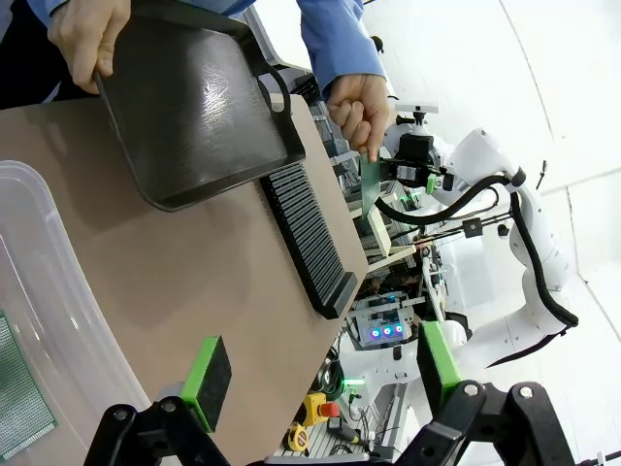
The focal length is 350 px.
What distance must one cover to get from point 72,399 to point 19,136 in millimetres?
279

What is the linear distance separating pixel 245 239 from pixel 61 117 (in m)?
0.360

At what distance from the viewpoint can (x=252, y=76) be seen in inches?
23.16

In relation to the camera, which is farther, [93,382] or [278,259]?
[278,259]

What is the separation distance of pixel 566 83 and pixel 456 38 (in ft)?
4.686

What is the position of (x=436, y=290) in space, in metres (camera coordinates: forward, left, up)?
(2.711, -1.021, -0.425)

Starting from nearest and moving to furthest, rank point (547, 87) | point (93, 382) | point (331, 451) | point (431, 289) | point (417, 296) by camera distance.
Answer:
1. point (93, 382)
2. point (331, 451)
3. point (431, 289)
4. point (417, 296)
5. point (547, 87)

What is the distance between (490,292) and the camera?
8.324 ft

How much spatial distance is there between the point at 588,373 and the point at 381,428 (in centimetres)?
274.2

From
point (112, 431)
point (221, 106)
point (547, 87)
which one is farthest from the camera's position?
point (547, 87)

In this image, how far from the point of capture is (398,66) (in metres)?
3.667

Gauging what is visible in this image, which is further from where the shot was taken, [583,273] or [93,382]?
[583,273]

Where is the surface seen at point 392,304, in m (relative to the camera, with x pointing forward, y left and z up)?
(2.909, -0.701, -0.563)

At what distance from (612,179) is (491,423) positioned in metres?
4.923

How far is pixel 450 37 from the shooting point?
10.903 feet

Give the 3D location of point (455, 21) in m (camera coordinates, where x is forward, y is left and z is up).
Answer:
(3.221, -1.645, 2.448)

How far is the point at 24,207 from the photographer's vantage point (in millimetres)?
216

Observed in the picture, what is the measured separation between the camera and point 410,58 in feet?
11.742

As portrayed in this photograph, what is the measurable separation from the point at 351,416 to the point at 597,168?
14.185 feet

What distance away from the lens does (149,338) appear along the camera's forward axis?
37.9cm

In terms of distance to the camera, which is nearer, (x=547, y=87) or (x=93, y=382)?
(x=93, y=382)

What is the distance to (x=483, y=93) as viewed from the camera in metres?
3.486

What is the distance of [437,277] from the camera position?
107.42 inches
